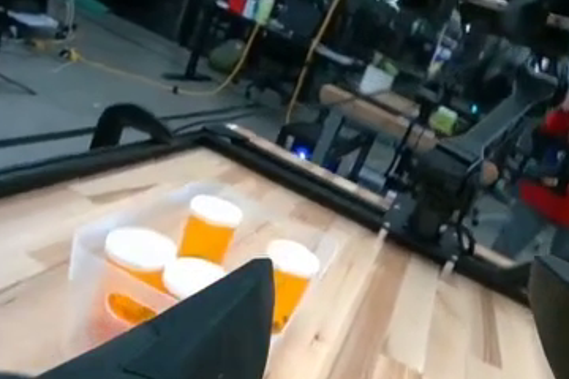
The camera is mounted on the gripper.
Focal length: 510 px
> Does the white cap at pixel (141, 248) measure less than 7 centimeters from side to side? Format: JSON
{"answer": true}
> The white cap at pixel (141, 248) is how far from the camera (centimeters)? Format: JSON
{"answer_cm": 33.5}
